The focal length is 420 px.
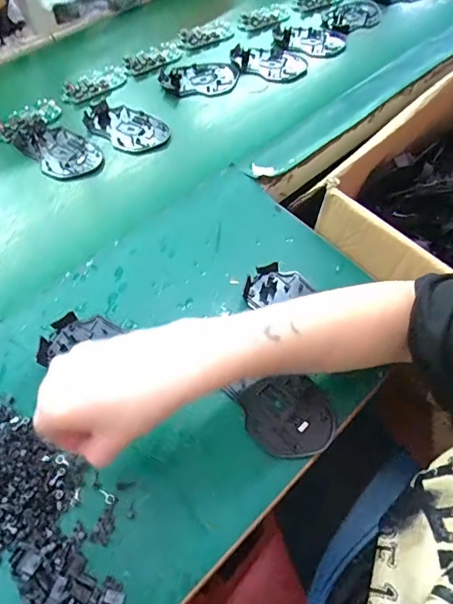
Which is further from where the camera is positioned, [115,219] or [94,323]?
[115,219]

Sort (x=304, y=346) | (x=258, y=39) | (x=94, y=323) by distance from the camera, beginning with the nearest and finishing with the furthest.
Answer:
(x=304, y=346) < (x=94, y=323) < (x=258, y=39)

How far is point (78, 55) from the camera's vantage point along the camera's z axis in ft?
2.37

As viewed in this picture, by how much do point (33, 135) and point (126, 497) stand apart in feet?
1.52

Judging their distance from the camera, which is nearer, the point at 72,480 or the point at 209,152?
the point at 72,480

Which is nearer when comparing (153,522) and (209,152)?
(153,522)

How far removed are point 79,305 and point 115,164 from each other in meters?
0.21

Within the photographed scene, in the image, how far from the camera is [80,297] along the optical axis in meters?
0.43

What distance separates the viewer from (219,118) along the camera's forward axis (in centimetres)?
59.0

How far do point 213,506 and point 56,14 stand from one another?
0.74 metres

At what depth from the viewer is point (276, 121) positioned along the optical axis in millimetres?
633

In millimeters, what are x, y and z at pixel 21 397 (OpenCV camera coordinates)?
(-183, 85, 374)

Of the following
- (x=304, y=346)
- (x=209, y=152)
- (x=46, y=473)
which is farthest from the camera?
(x=209, y=152)

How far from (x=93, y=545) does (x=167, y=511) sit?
0.06 metres

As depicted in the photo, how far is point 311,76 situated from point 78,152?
14.60 inches

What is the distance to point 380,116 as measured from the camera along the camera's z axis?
0.61 m

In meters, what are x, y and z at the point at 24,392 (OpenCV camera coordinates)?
(-0.182, 0.081, 0.377)

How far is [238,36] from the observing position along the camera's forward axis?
692mm

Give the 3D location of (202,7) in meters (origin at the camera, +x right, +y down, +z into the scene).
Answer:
(-0.046, -0.565, 0.808)

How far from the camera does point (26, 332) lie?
404 mm

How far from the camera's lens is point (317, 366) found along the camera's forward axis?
1.083ft

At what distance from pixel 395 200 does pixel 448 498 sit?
38.6cm

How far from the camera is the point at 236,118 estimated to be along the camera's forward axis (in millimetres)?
604
